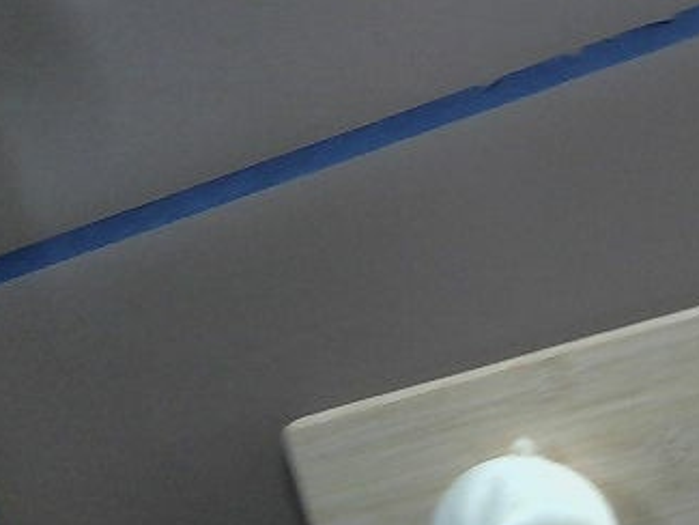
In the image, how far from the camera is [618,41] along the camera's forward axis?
1.152ft

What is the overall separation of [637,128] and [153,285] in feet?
0.626

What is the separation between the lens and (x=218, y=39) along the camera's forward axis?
1.264 feet

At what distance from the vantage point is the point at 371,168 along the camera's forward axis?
0.373 metres

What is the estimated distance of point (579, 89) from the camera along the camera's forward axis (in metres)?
0.355

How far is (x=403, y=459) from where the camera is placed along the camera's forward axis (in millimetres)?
360

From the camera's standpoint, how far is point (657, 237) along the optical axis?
348mm

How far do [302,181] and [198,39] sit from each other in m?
0.067

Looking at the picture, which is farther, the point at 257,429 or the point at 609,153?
the point at 257,429

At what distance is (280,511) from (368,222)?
114mm

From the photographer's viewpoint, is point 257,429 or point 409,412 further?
point 257,429

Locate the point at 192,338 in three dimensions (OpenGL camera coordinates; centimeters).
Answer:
(-5.9, -2.9, -39.0)

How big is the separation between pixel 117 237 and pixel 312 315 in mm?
82

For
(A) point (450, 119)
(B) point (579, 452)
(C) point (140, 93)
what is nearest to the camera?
(B) point (579, 452)

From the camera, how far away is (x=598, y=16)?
1.158 ft

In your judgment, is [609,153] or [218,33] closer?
[609,153]

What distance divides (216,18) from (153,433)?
15.9cm

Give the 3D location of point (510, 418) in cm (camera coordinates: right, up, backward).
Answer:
(5.7, -5.5, -34.9)

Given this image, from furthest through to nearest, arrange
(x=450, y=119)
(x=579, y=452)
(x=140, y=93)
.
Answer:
1. (x=140, y=93)
2. (x=450, y=119)
3. (x=579, y=452)

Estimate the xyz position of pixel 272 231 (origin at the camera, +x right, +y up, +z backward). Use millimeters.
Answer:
(-29, 12, -382)

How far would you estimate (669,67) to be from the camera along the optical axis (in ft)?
1.139

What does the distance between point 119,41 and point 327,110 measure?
3.38 inches

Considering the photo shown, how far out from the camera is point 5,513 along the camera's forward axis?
408 millimetres
